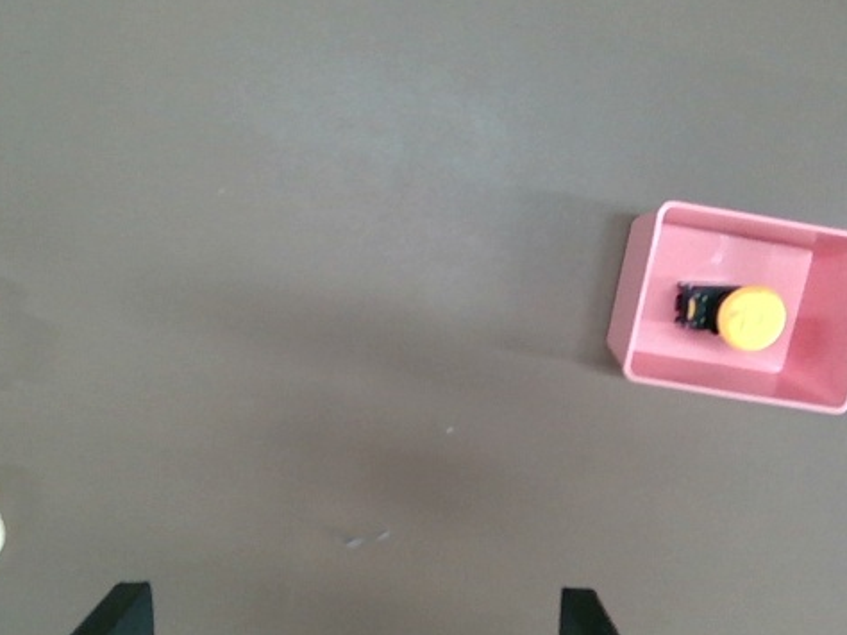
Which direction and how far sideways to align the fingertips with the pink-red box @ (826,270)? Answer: right 29.4 cm
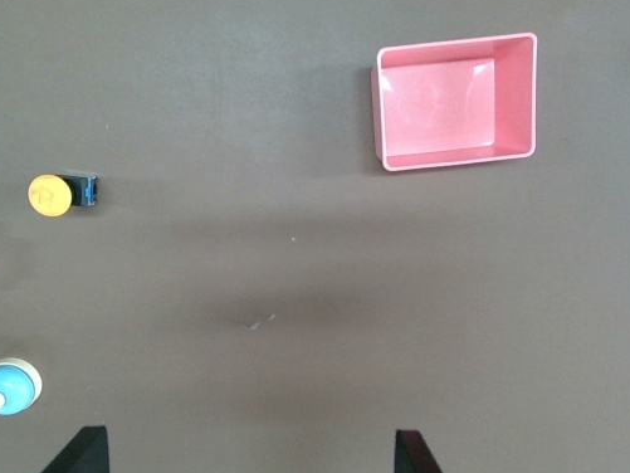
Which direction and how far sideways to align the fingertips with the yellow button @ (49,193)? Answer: left 20.7 cm
